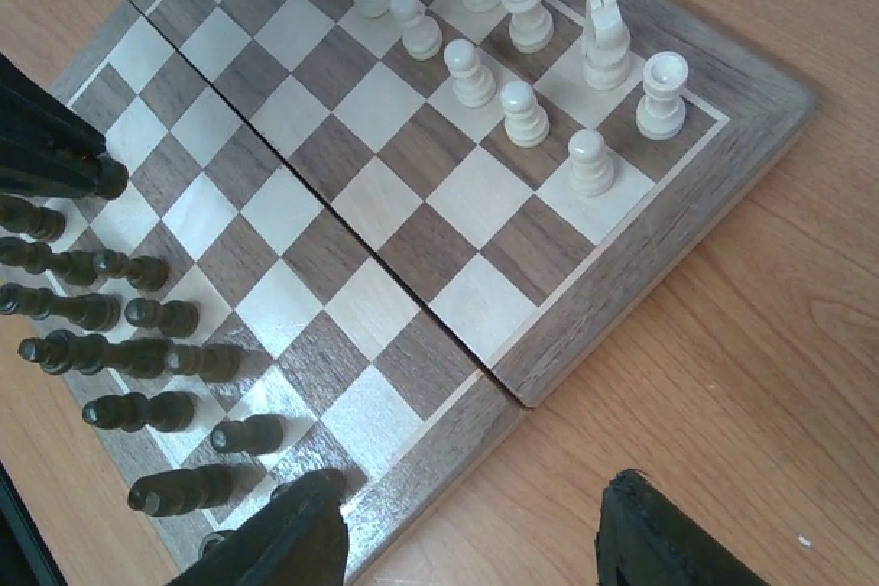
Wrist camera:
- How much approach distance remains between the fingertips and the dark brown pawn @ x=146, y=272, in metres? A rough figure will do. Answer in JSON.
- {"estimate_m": 0.15}
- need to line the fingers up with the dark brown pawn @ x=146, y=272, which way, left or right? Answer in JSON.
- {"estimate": "left"}
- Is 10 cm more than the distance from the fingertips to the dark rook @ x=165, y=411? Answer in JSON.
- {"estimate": false}
